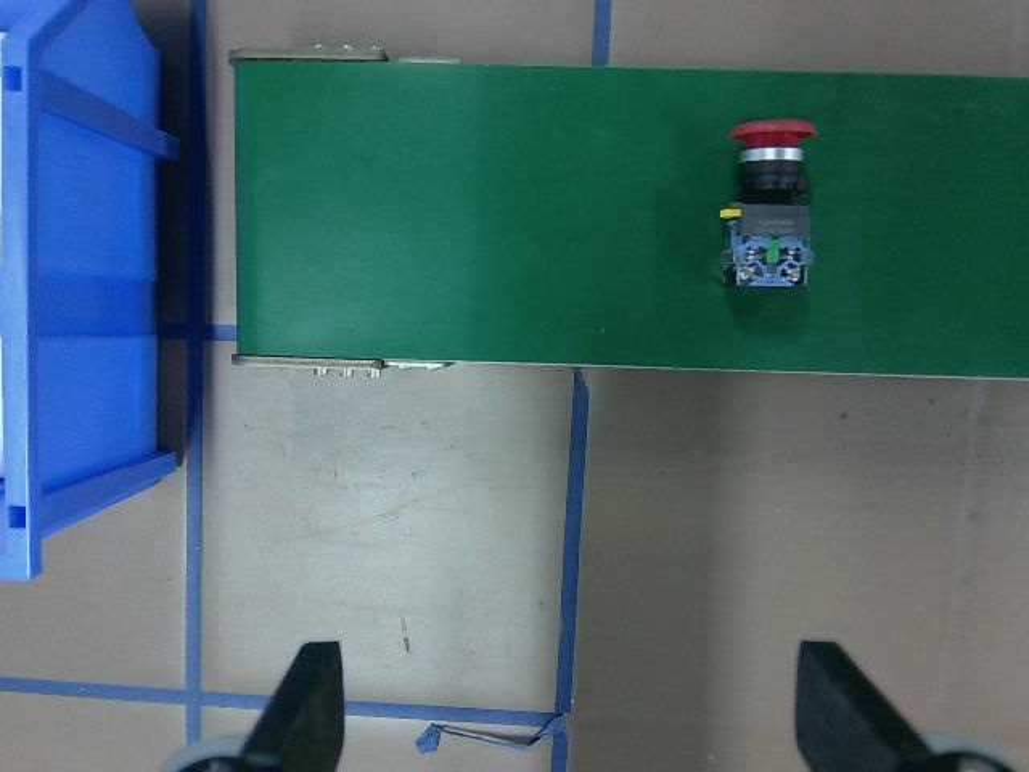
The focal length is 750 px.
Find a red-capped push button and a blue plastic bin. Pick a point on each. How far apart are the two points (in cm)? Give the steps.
Red-capped push button: at (783, 132), depth ≈ 36.0 cm
Blue plastic bin: at (84, 145), depth ≈ 36.6 cm
Gap in the image plane ≈ 34.2 cm
Depth gap = 36.6 - 36.0 = 0.6 cm
Total distance = sqrt(gap in the image plane^2 + depth gap^2) = sqrt(34.2^2 + 0.6^2) = 34.2 cm
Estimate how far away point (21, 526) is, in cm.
33.3
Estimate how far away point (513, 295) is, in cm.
38.6
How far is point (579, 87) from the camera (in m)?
0.375
